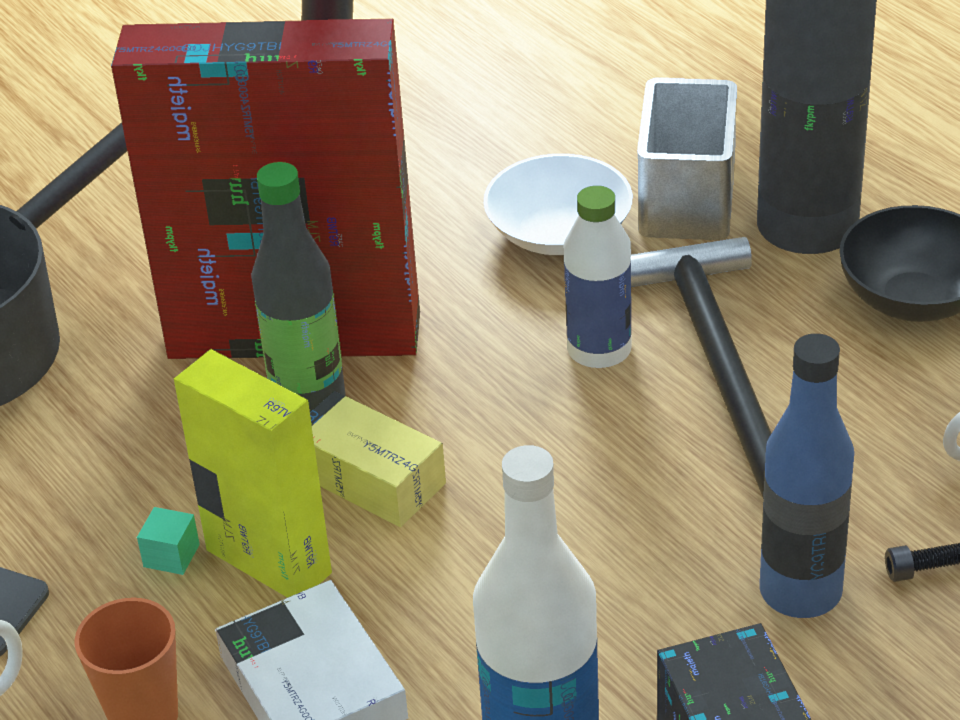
quick check: the spot at column 537, row 501 or the cube at column 168, row 540 closer to cam? the spot at column 537, row 501
Compute the depth of the spot at column 166, row 261 in camera coordinates. approx. 1.76 m
Depth estimate for the spot at column 505, row 278, please. approx. 1.89 m
